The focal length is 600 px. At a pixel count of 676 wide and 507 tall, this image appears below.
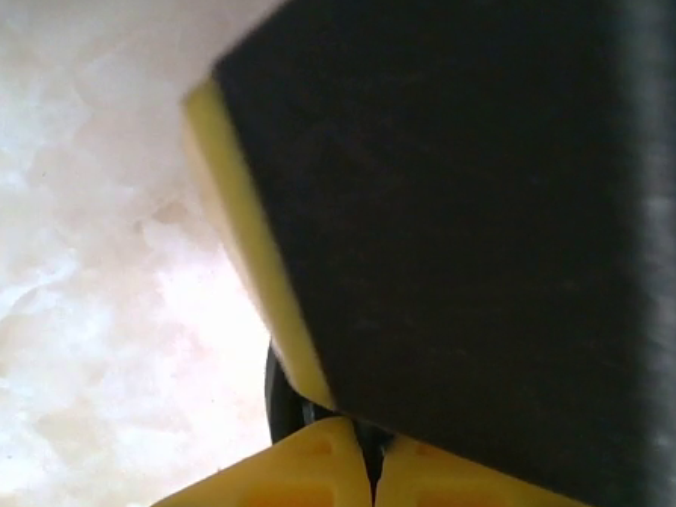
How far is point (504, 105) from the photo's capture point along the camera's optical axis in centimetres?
4.0

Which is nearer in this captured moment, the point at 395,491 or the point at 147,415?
the point at 395,491

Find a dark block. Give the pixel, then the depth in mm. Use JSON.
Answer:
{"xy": [502, 167], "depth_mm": 42}

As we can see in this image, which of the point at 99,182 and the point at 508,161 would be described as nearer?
the point at 508,161

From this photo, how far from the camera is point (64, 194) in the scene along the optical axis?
185 mm

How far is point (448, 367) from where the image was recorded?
2.13 inches

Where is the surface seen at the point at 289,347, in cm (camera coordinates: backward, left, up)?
(-6.4, 0.5, -1.0)

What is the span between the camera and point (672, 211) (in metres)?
0.040

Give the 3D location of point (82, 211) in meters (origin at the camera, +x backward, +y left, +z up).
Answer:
(-0.188, 0.079, 0.013)

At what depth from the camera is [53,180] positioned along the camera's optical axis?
0.183 m

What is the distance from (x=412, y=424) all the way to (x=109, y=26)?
0.508ft

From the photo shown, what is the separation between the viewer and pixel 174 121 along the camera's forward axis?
0.599 feet

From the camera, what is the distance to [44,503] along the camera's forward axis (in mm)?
222

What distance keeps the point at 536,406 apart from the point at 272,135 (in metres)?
0.033

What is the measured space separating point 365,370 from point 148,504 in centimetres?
20.4

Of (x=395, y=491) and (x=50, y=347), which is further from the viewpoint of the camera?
(x=50, y=347)

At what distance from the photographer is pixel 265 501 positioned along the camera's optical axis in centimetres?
7.3

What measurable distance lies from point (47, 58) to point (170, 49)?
1.33 inches
